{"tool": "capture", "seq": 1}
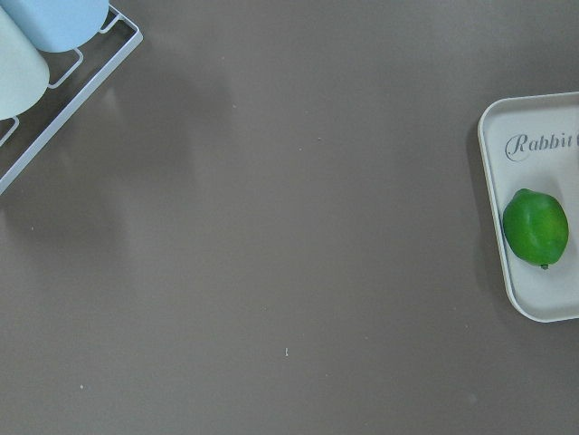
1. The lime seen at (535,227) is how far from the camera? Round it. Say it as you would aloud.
Thirty-seven centimetres.
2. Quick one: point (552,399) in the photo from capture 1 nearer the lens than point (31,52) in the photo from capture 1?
No.
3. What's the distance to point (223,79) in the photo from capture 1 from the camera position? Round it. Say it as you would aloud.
Forty-two centimetres.
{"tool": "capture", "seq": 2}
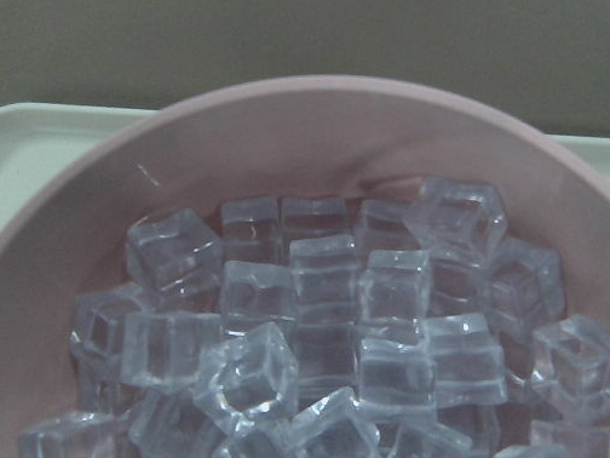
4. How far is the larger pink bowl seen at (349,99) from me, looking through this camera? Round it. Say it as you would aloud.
Fourteen centimetres.
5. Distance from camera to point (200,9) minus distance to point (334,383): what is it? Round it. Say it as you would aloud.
Six centimetres.
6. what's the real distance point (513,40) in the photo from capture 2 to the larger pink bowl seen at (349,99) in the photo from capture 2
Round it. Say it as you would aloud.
Thirteen centimetres.
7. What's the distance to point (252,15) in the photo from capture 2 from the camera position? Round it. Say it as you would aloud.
Twenty-three centimetres.
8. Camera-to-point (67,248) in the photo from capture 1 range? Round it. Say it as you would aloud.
Thirty-nine centimetres.
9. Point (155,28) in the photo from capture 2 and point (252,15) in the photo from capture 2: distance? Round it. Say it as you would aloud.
Four centimetres.
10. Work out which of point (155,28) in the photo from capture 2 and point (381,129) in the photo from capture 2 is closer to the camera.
Point (381,129) in the photo from capture 2.
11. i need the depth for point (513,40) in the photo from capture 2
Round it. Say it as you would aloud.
Twenty-three centimetres.
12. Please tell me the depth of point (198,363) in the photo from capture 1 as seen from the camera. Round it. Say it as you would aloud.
Thirty-eight centimetres.
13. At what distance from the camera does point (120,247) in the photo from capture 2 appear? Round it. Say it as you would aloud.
Eighteen centimetres.
